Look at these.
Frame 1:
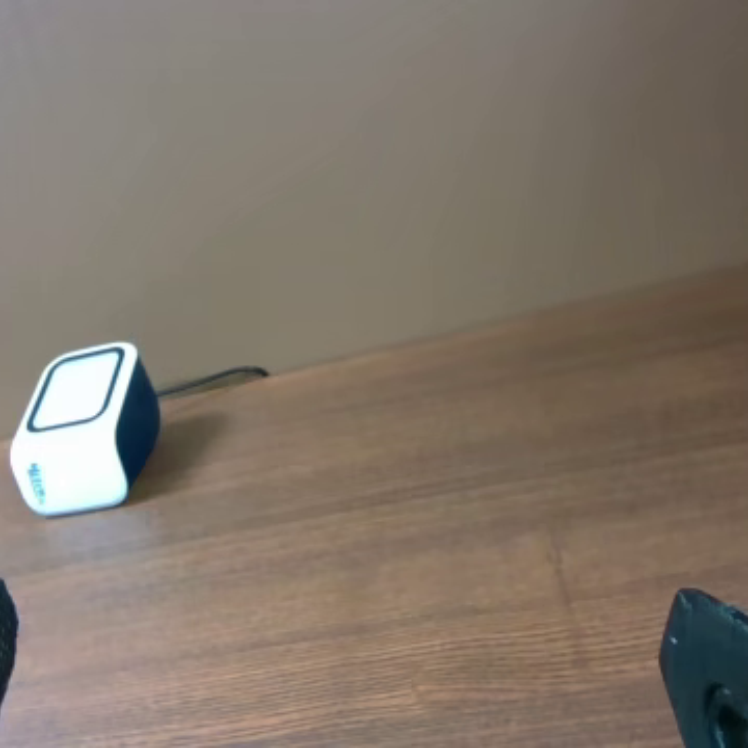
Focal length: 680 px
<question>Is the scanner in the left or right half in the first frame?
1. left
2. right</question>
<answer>1</answer>
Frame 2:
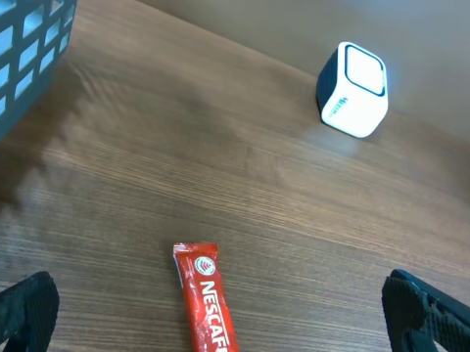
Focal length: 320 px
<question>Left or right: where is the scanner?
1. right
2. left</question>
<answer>1</answer>
